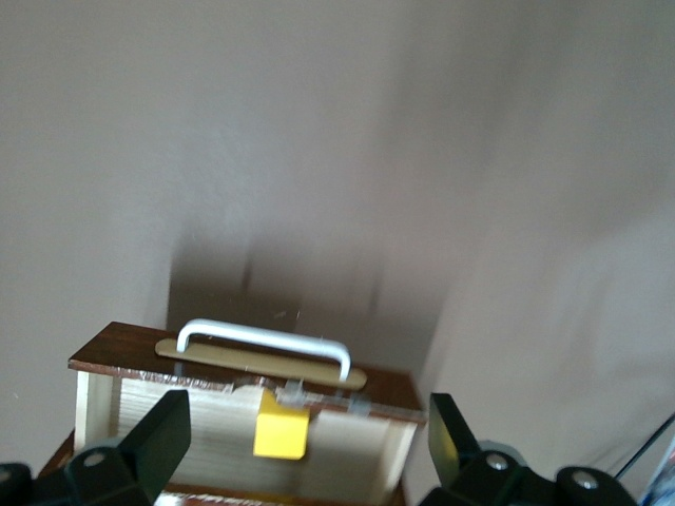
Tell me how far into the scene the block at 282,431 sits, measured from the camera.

approx. 401 millimeters

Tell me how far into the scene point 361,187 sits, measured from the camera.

approx. 492 millimeters

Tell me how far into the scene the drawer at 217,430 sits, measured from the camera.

approx. 448 millimeters

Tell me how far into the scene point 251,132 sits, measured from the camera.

approx. 469 millimeters

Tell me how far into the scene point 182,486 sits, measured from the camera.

approx. 431 millimeters

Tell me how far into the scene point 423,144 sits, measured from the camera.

approx. 479 millimeters

